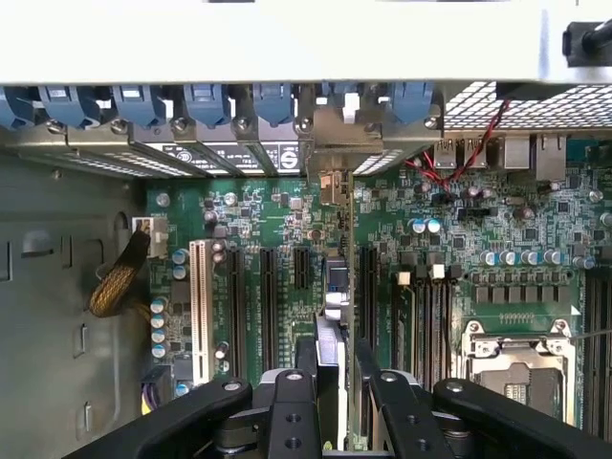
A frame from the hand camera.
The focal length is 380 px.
Of the surface at column 410, row 168 and the surface at column 370, row 436, which is a longer way from the camera? Answer: surface at column 410, row 168
The surface at column 316, row 98 and the surface at column 468, row 204: how much farther off is the second one? I need it in cm. Answer: 11.0
Depth to the surface at column 98, row 184, please. I need it in cm. Answer: 19.1
Need the farther of the surface at column 508, row 135 and the surface at column 95, row 77 from the camera. Answer: surface at column 508, row 135
How far is the surface at column 410, row 168 located from the surface at column 95, row 77? I need it in cm. Answer: 18.2
Compute the norm of the vector from the surface at column 98, row 184 to the surface at column 370, row 436. I need it in cm. Answer: 17.1
